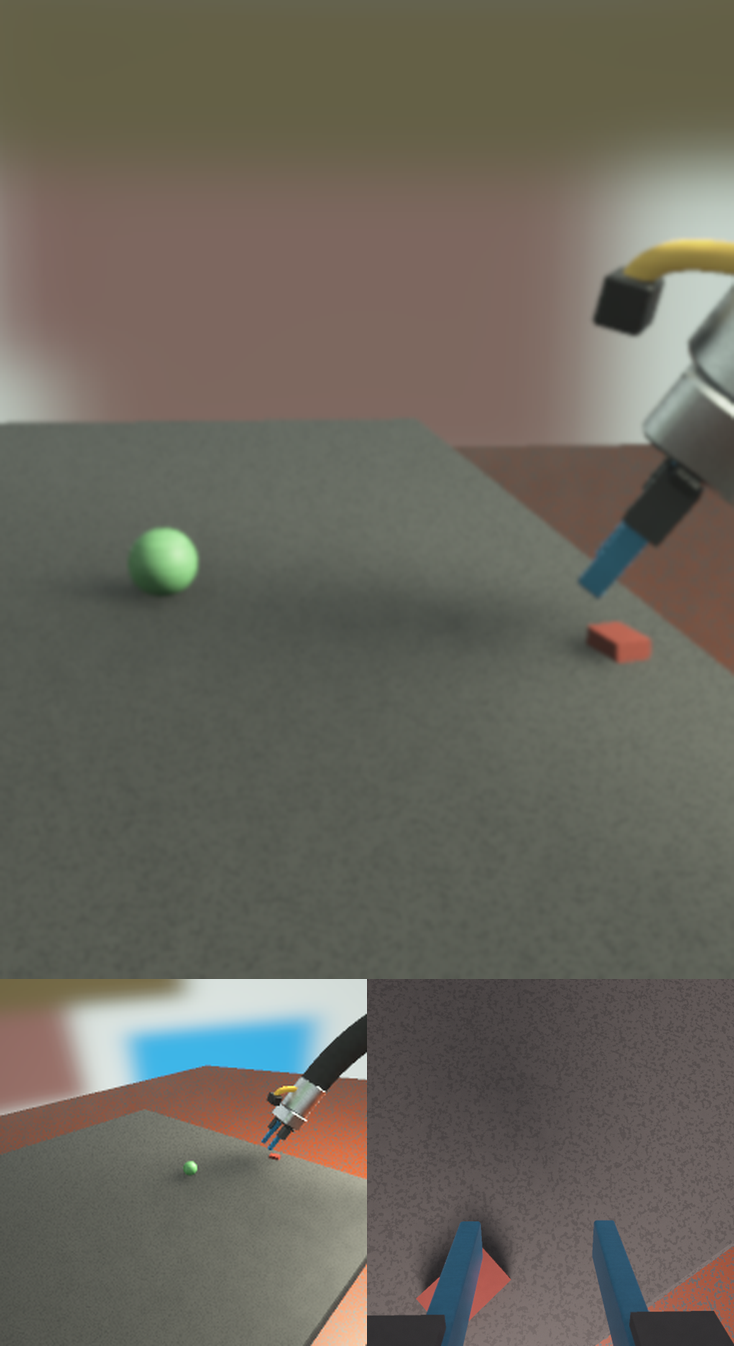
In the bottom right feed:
Is it more than 7cm from the camera to the spot at x=645, y=1179? yes
Is it the case that the spot at x=539, y=1305 is closer to the camera than the spot at x=631, y=1059? yes
the spot at x=703, y=1140 vs the spot at x=390, y=1276, which is further away the spot at x=703, y=1140
